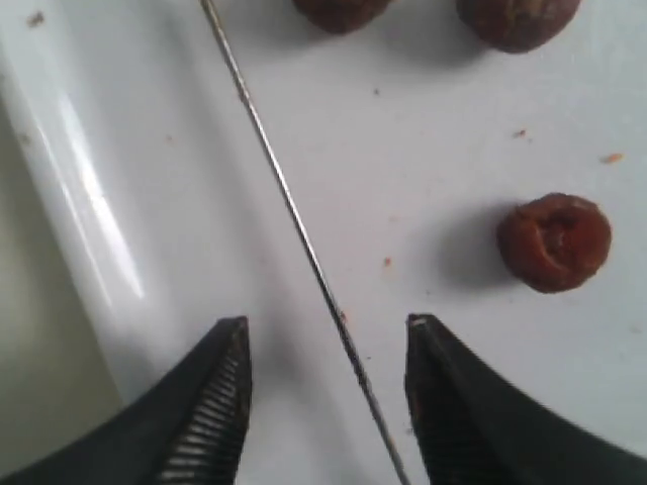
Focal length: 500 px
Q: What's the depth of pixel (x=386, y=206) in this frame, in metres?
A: Around 0.143 metres
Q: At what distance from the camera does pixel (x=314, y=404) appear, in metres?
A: Around 0.152 metres
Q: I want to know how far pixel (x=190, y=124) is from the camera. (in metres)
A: Around 0.140 metres
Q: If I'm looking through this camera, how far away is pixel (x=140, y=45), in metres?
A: Around 0.137 metres
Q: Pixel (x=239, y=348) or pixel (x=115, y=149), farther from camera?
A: Pixel (x=115, y=149)
